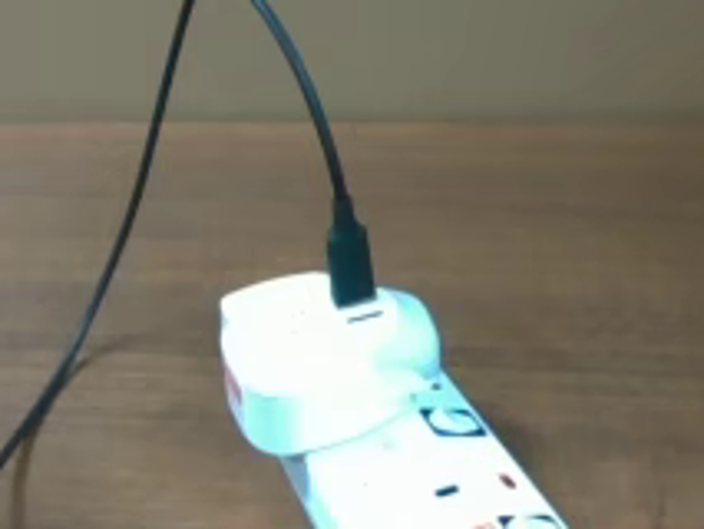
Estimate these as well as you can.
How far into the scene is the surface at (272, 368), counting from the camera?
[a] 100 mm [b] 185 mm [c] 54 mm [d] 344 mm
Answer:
d
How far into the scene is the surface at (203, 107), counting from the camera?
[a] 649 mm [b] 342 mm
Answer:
a
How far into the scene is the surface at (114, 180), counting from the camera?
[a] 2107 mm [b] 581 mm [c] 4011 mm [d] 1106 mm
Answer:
b
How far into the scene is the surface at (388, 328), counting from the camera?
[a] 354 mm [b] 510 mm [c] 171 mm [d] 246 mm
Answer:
a
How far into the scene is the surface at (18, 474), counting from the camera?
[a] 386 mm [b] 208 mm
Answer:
a
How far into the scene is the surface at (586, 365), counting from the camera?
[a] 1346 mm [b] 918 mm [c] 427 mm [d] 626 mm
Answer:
c
